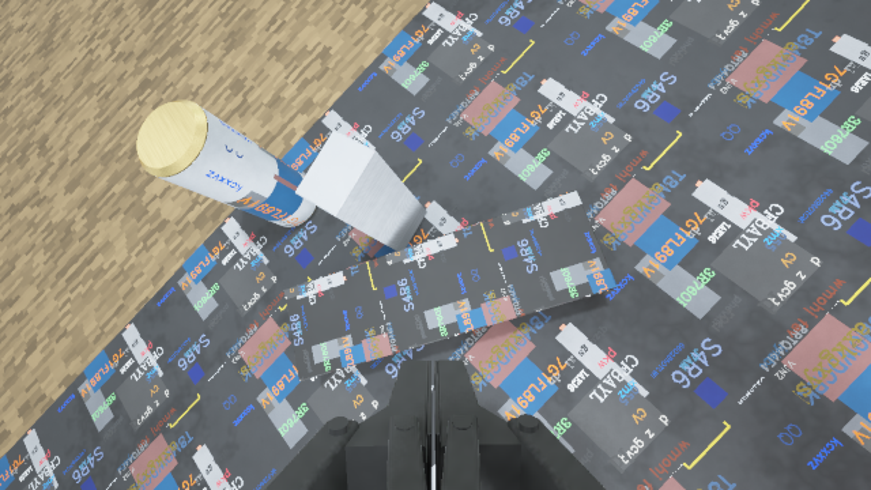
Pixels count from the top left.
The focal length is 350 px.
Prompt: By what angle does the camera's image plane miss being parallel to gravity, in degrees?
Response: About 73 deg

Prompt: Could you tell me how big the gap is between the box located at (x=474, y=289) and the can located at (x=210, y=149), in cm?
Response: About 6.8 cm

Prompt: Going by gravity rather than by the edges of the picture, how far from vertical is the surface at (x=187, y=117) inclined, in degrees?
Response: About 89 deg

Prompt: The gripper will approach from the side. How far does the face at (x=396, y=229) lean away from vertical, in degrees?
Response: About 0 deg

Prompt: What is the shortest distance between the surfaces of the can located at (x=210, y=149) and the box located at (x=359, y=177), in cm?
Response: About 6.7 cm

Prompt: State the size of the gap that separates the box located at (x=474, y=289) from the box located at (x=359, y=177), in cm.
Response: About 0.9 cm

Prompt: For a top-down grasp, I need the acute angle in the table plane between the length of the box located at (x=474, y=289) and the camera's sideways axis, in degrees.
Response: About 16 deg

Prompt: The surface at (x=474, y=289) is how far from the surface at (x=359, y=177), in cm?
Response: About 10.8 cm

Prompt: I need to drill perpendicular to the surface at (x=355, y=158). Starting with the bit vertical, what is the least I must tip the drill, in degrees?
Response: About 0 deg

